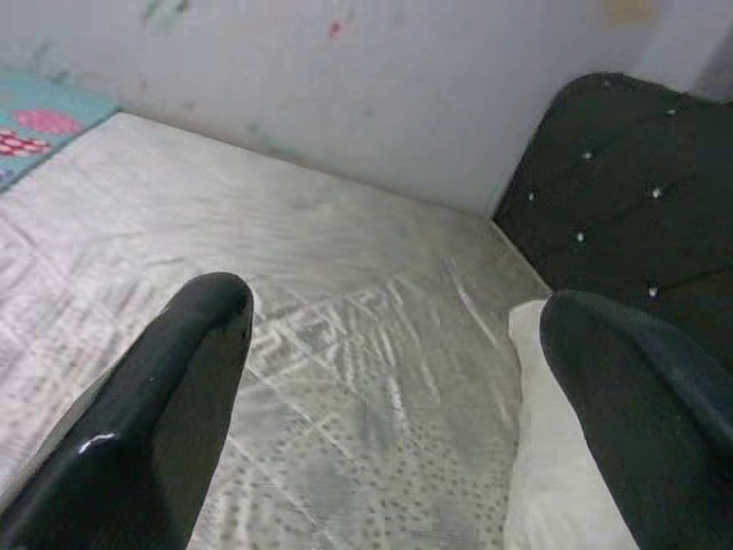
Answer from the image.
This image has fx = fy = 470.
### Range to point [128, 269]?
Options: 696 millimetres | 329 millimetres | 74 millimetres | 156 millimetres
696 millimetres

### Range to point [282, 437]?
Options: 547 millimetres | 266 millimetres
547 millimetres

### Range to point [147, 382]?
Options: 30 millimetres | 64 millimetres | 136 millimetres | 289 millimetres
64 millimetres

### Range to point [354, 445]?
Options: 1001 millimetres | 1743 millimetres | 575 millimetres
575 millimetres

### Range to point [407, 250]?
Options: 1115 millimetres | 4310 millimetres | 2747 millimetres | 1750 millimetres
1115 millimetres

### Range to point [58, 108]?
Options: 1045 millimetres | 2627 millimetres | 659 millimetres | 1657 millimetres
1045 millimetres

